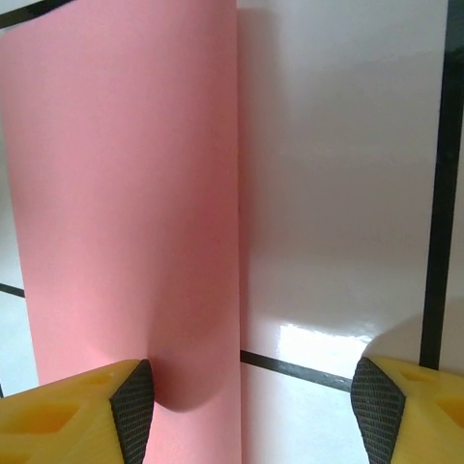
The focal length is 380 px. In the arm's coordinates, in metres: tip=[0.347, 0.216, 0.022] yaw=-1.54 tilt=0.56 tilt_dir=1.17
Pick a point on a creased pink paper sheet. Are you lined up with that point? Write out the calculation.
Creased pink paper sheet: at (116, 91)
Where the gripper would land: (277, 354)
Gap right in the image ≈ -0.043 m
Gap up in the image ≈ 0.069 m
Image right, in the arm's axes = (cos(yaw), sin(yaw)) = (cos(-1.54), sin(-1.54)) = (0.031, -1.000)
Image up, in the arm's axes = (-sin(yaw), cos(yaw)) = (1.000, 0.031)
Move = gap right * image right + gap up * image up = -0.043 * (0.031, -1.000) + 0.069 * (1.000, 0.031) = (0.068, 0.045) m
Goal = tip + move = (0.347, 0.216) + (0.068, 0.045) = (0.415, 0.261) m
Distance to move = sqrt(0.068^2 + 0.045^2) = 0.082 m
Lined up (within 0.02 m)? 0.082 >= 0.02, so no
